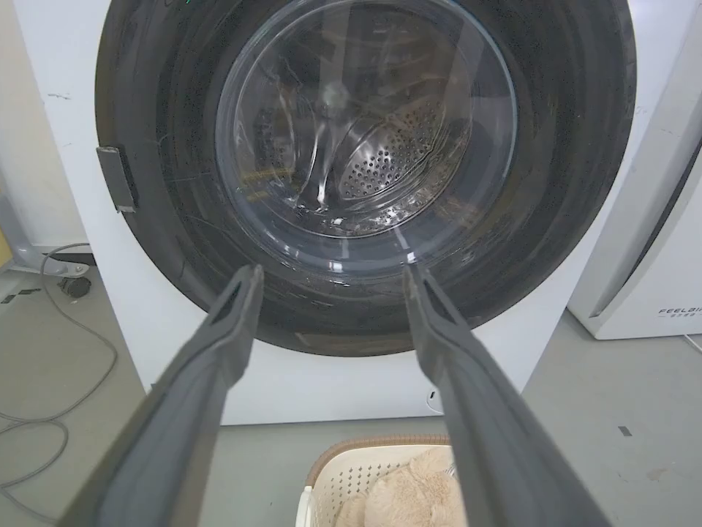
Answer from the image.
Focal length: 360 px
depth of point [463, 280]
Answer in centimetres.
About 44 cm
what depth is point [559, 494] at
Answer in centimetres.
About 5 cm
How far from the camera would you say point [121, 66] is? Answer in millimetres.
About 278 mm
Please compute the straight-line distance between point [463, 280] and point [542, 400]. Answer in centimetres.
About 45 cm
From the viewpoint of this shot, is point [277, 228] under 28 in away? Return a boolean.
True
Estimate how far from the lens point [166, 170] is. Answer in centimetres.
About 33 cm
